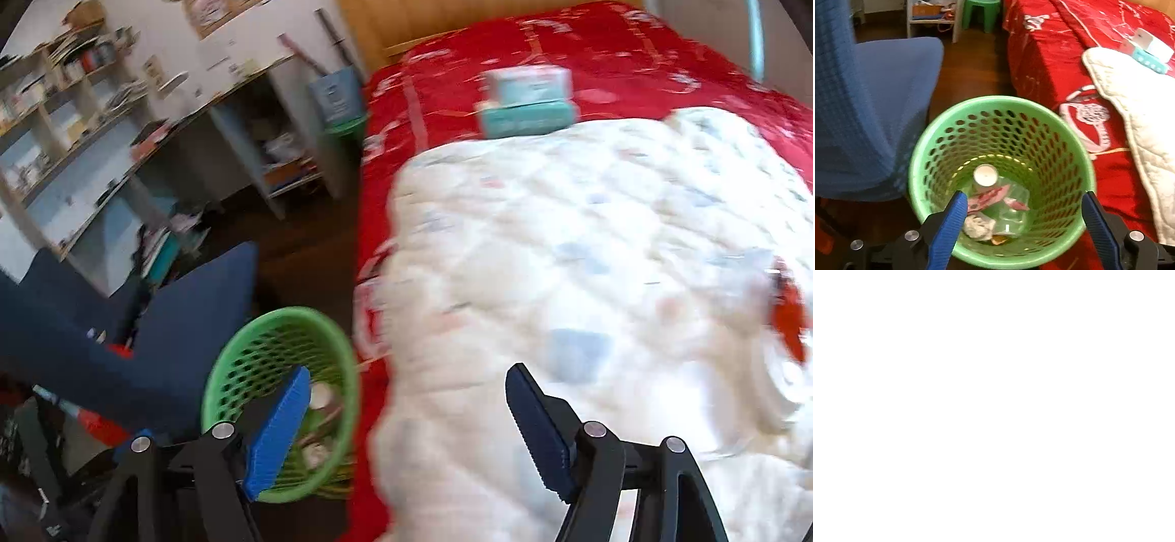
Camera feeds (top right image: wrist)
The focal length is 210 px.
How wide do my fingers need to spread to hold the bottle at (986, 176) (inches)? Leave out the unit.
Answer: 2
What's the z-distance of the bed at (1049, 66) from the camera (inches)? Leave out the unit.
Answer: 20
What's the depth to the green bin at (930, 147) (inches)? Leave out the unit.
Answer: 11
